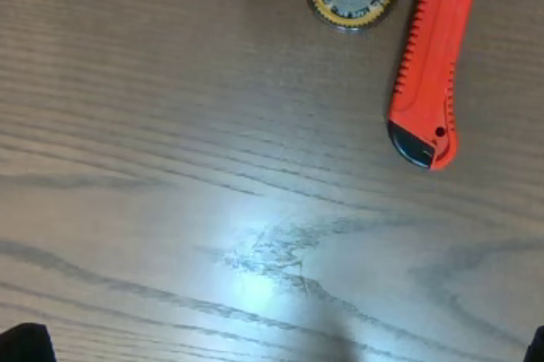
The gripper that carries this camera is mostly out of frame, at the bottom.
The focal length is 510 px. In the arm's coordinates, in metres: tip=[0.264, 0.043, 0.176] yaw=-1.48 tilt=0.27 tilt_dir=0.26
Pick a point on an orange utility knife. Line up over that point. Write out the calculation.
Orange utility knife: at (422, 114)
Where the gripper would land: (297, 169)
Offset right in the image ~ 0.062 m
Offset up in the image ~ 0.032 m
Image right, in the arm's axes = (cos(yaw), sin(yaw)) = (cos(-1.48), sin(-1.48)) = (0.091, -0.996)
Image up, in the arm's axes = (-sin(yaw), cos(yaw)) = (0.996, 0.091)
Move = offset right * image right + offset up * image up = 0.062 * (0.091, -0.996) + 0.032 * (0.996, 0.091) = (0.038, -0.059) m
Goal = tip + move = (0.264, 0.043) + (0.038, -0.059) = (0.302, -0.016) m
Length of the move = sqrt(0.038**2 + (-0.059)**2) = 0.070 m
Lined up already (within 0.02 m)? 0.070 >= 0.02, so no
